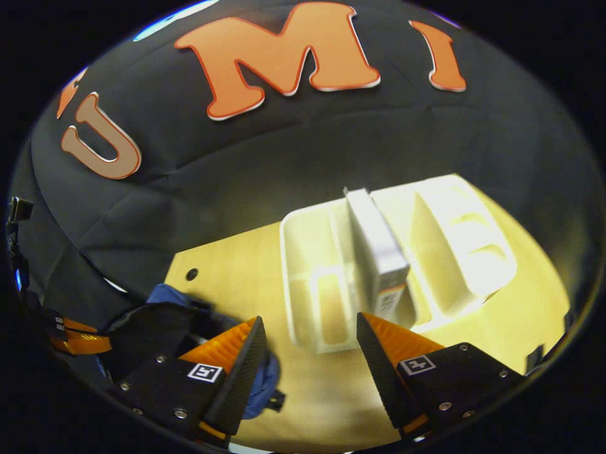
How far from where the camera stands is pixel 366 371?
0.247m

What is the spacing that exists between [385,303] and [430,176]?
548 millimetres

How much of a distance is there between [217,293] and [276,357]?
0.833ft

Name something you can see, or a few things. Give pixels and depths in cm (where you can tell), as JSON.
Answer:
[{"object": "schoolbag", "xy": [161, 315]}, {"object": "book", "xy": [379, 249], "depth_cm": 17.5}, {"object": "bookshelf", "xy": [307, 277]}]

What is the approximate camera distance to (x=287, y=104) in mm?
321

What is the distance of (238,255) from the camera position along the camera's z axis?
0.562 meters

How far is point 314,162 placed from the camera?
45.6 cm

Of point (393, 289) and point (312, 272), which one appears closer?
point (393, 289)

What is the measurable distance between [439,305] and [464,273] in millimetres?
128

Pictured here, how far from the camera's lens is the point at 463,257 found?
8.34 inches

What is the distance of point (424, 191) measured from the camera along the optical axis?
0.295 metres

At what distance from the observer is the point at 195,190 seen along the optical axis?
45.3cm

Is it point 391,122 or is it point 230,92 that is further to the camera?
point 391,122

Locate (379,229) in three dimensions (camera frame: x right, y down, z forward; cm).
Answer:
(7.7, 0.3, 19.3)

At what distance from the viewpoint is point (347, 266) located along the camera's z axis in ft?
1.370

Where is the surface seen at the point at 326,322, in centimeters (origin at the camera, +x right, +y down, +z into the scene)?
(4.4, 20.4, 34.2)

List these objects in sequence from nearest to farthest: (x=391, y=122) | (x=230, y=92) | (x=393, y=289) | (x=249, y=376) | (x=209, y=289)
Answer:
(x=249, y=376) < (x=393, y=289) < (x=230, y=92) < (x=391, y=122) < (x=209, y=289)

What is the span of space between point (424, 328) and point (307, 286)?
0.249 metres
